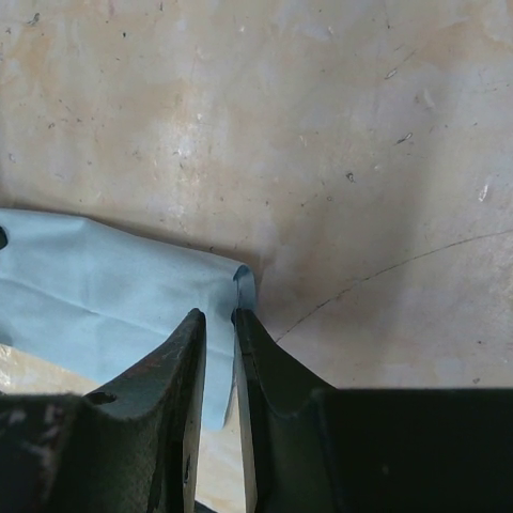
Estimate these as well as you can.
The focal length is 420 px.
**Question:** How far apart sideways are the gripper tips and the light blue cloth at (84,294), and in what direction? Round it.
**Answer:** 2 inches to the left

